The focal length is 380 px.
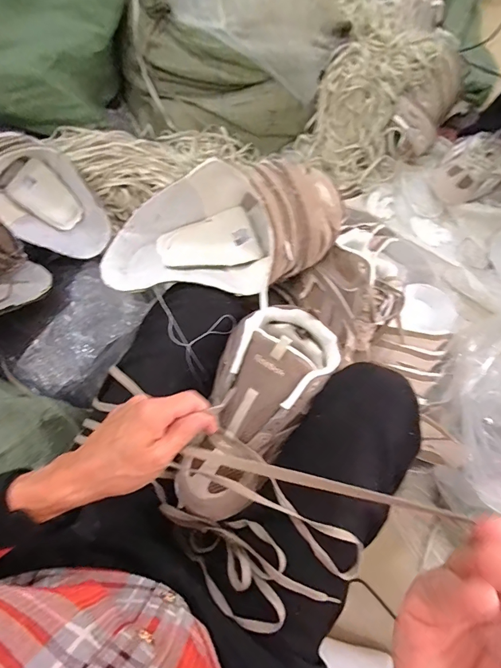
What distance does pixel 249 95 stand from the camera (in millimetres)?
902

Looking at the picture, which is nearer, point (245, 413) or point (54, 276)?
point (245, 413)

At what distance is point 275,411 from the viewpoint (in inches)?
15.12

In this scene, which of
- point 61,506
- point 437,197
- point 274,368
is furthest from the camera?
point 437,197

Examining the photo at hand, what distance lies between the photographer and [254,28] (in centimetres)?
82.6

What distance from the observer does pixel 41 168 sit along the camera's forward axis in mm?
724

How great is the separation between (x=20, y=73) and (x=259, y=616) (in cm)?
99.9

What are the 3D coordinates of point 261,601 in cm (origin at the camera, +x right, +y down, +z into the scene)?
(1.0, 25.0, 35.6)

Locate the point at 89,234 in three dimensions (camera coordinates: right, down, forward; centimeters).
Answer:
(-30.9, -19.2, 73.3)

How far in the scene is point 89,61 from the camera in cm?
86.6

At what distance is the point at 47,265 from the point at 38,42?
0.460 metres

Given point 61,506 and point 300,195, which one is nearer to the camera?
point 61,506

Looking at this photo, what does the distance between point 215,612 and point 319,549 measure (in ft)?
0.380

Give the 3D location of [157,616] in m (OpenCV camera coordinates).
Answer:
(-0.068, 0.208, 0.281)

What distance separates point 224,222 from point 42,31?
0.671 meters

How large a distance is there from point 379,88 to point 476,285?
1.708ft

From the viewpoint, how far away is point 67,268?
74.4 centimetres

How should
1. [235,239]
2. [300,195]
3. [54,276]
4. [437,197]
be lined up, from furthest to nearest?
[437,197] → [54,276] → [235,239] → [300,195]

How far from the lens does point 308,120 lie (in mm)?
977

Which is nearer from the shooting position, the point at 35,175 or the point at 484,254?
the point at 35,175

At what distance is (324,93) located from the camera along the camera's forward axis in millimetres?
935

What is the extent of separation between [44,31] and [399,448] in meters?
1.019

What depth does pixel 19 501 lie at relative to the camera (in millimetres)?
278
